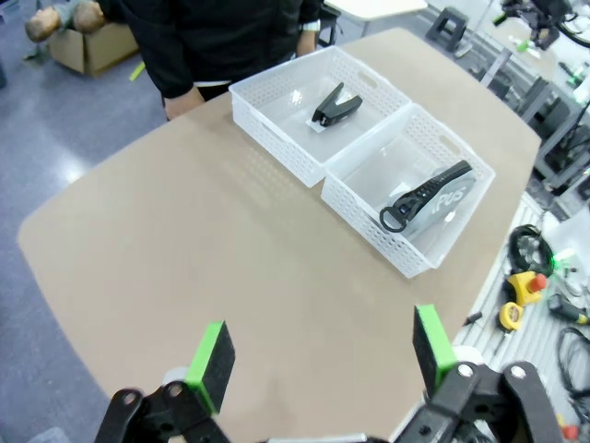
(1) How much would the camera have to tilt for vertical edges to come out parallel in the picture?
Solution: 58 degrees.
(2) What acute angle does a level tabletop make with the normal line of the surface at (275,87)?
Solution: 9 degrees.
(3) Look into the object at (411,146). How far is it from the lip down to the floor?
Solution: 0.07 meters.
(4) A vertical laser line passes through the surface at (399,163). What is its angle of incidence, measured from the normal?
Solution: 0 degrees.
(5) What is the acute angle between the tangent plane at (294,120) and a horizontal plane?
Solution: 2 degrees.
